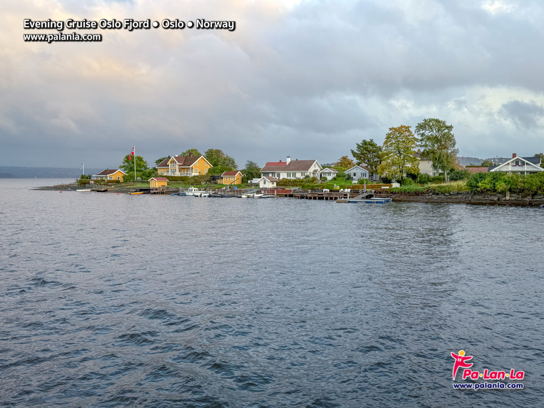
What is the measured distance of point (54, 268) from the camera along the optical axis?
23422mm

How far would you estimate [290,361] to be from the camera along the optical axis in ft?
40.3

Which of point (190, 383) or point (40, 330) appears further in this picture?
point (40, 330)

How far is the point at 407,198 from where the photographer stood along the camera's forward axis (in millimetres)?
77500

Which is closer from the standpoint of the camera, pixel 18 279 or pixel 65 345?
pixel 65 345

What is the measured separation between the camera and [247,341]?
13703 millimetres

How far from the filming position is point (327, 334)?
1423cm

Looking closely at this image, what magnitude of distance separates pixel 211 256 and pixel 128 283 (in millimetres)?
7241

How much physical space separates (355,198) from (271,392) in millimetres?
70631

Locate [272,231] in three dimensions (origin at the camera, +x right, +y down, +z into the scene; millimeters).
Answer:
(28, 2702, 38625)

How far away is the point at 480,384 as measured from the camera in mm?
11258

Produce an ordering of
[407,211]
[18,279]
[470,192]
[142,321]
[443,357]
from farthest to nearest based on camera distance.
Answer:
[470,192] → [407,211] → [18,279] → [142,321] → [443,357]

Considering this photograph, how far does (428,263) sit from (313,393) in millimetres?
16675

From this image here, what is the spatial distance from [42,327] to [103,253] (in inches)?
537

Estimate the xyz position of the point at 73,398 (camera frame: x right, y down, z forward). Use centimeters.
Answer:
(-527, 515, 1042)

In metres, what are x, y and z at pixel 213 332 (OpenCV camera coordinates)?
(-2.16, 4.72, 14.44)

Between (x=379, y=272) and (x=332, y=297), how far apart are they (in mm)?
5648

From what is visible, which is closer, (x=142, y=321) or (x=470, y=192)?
(x=142, y=321)

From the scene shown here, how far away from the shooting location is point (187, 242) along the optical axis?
1299 inches

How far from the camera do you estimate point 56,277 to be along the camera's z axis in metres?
21.3

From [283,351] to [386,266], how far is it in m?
12.9

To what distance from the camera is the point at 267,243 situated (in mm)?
32188

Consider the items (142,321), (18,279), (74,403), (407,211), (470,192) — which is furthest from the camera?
(470,192)
